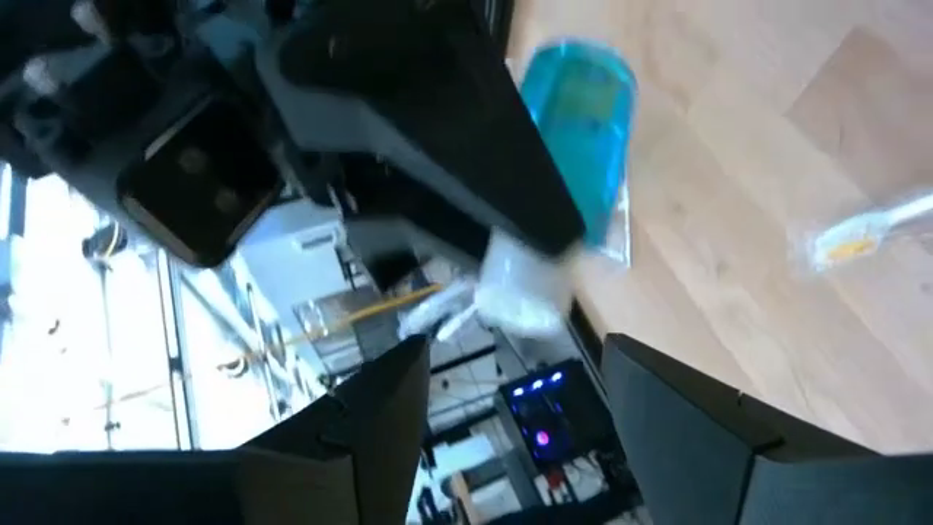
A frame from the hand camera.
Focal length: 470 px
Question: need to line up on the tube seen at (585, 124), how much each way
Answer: Approximately 2.0 centimeters to the right and 4.8 centimeters up.

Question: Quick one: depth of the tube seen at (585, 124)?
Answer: About 12.4 centimeters from the camera.

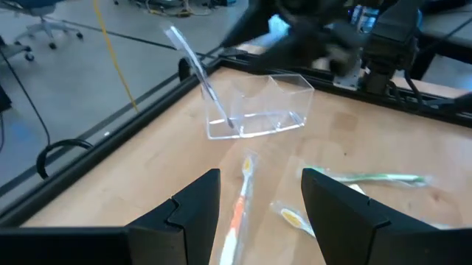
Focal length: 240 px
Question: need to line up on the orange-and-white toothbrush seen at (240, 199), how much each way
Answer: Approximately 0.8 centimeters to the left and 13.5 centimeters down.

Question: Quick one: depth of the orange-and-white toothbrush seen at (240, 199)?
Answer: About 32.0 centimeters from the camera.

